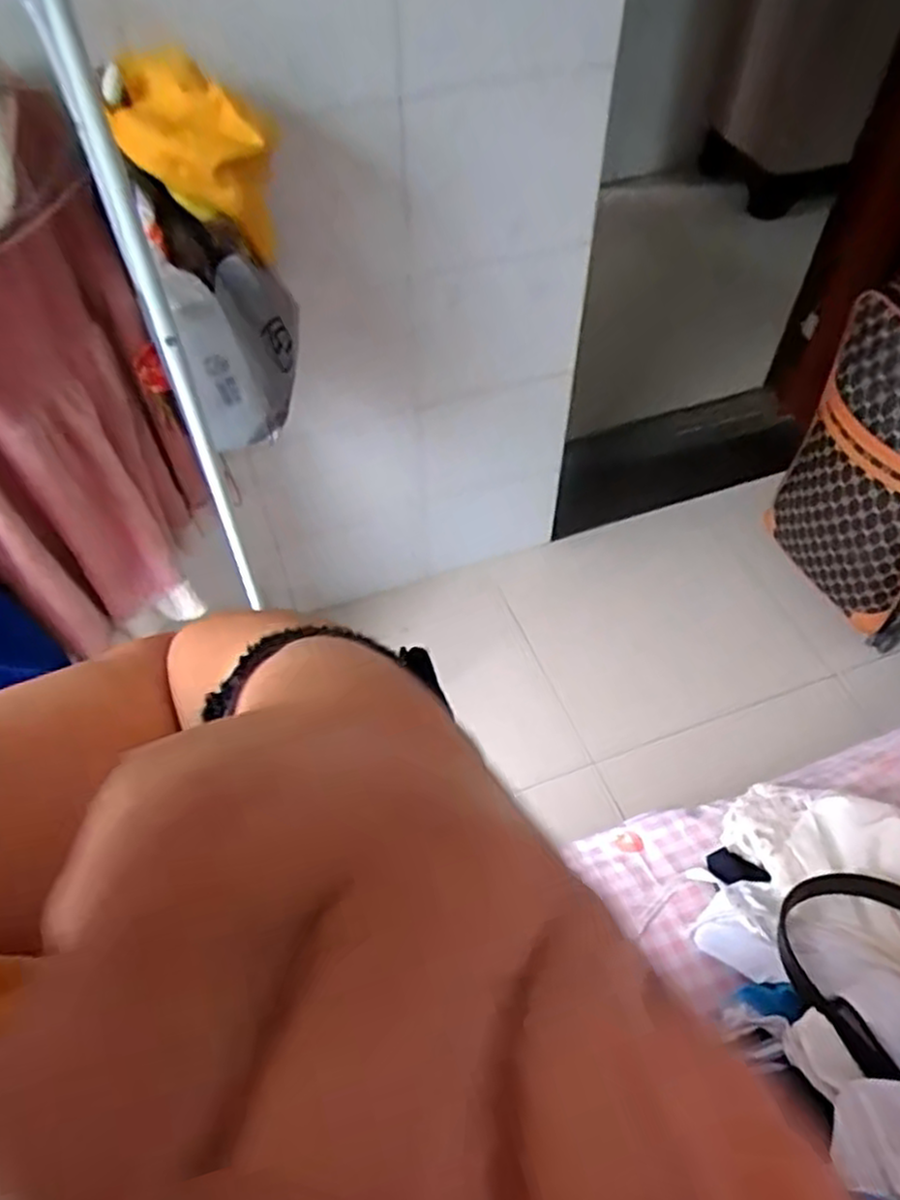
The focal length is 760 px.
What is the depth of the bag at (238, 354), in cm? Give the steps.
Endpoints: (220, 262), (273, 438)
Real size ~ 23.1 cm
Apparent size = sqrt((273 - 220)**2 + (438 - 262)**2) = 184 px
Distance = focal length * real size / apparent size = 760 * 23.1 / 184 = 95.4 cm
